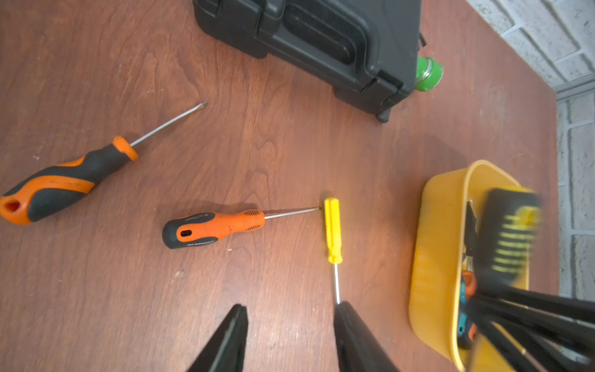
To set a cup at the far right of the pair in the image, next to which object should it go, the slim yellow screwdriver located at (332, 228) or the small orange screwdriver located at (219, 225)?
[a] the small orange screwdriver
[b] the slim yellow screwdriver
b

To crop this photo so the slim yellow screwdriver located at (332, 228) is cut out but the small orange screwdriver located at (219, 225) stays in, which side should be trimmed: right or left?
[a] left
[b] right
b

